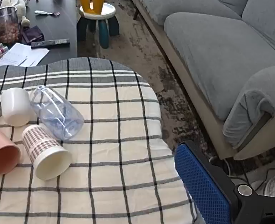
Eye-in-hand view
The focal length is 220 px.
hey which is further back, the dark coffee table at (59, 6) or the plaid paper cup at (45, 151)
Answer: The dark coffee table.
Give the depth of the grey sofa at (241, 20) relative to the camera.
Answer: About 130.5 centimetres.
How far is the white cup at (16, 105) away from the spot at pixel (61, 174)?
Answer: About 17.1 centimetres.
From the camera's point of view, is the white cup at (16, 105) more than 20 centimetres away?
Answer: Yes.
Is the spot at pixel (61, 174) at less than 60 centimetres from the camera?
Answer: Yes.
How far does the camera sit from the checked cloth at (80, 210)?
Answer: About 35.3 centimetres.
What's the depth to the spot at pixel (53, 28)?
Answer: About 89.7 centimetres.
